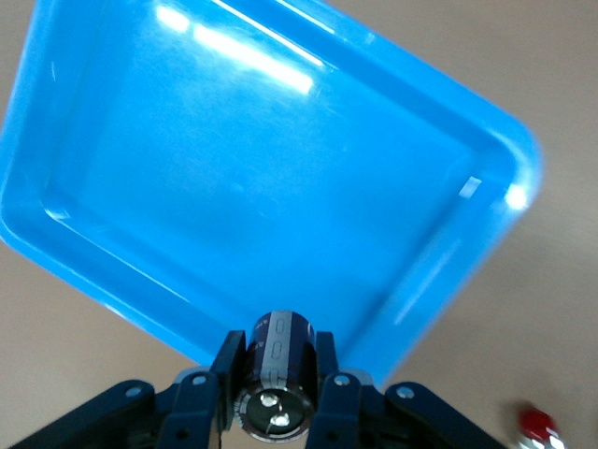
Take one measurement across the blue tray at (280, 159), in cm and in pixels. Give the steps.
Physical size ≈ 33.6 cm
Opposite edges: (26, 39), (452, 298)
Size in the image = √((452 − 26)² + (298 − 39)²) = 499 px
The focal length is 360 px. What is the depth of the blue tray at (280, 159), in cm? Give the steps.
Distance = focal length × physical size / size in the image = 360 × 33.6 / 499 = 24.2 cm
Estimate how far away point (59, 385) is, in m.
0.354
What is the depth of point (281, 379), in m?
0.131
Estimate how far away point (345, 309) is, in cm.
28.9
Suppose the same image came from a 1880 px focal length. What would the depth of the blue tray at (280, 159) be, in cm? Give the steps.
Distance = focal length × physical size / size in the image = 1880 × 33.6 / 499 = 126.6 cm
